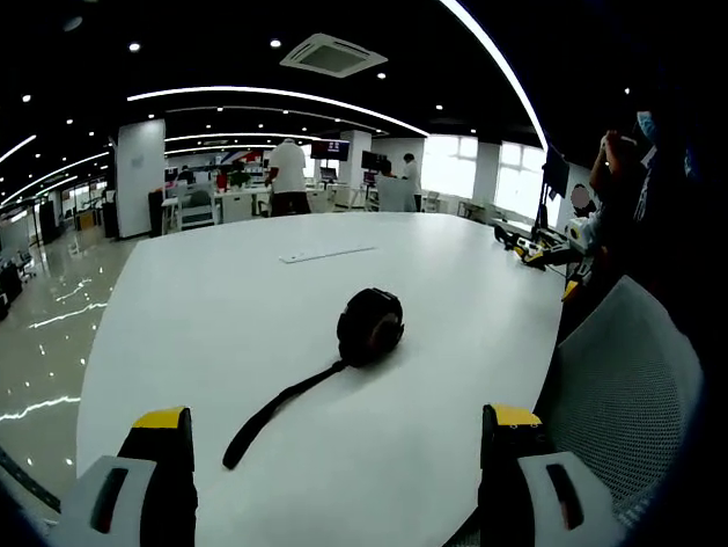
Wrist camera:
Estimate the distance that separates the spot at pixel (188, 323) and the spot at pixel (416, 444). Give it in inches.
Around 14.3 inches, point to point.

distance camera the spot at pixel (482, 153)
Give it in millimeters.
Approximately 5381 millimeters.

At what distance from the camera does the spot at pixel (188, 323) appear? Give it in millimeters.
About 312 millimeters.

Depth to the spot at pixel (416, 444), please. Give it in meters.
Looks like 0.191 meters.

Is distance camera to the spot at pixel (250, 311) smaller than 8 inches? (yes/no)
no

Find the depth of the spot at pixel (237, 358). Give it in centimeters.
The spot at pixel (237, 358) sits about 26.9 centimeters away.

